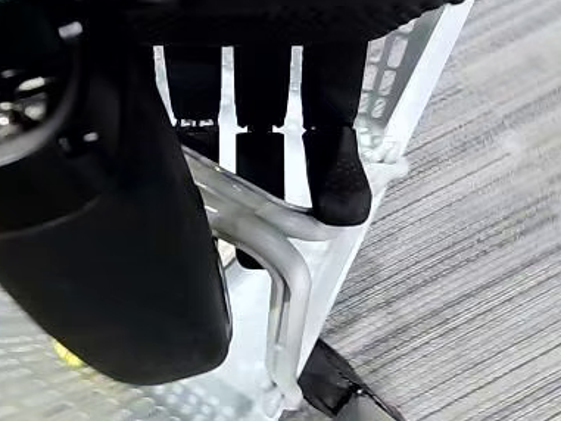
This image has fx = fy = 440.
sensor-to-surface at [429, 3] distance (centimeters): 7
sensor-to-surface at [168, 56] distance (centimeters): 11
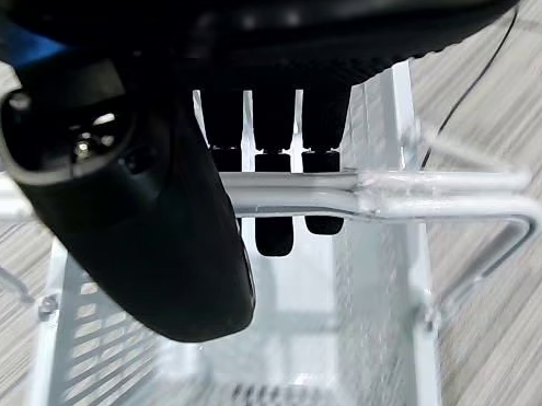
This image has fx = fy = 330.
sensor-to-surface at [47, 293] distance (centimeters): 21
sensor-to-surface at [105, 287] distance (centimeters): 7
